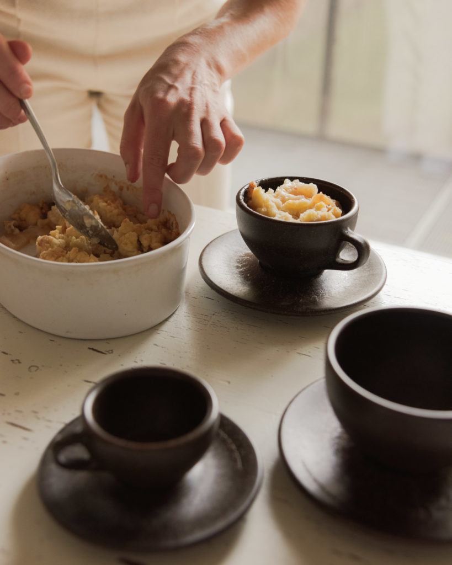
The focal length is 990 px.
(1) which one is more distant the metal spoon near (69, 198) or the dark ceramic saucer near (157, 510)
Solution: The metal spoon lies farther out.
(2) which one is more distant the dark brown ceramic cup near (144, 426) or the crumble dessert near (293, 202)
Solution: The crumble dessert lies farther out.
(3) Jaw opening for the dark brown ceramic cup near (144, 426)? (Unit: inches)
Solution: That'd be about 2.6 in.
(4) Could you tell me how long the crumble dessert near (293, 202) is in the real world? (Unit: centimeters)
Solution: About 7.2 cm.
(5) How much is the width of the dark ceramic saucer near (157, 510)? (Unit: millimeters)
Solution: 116 mm wide.
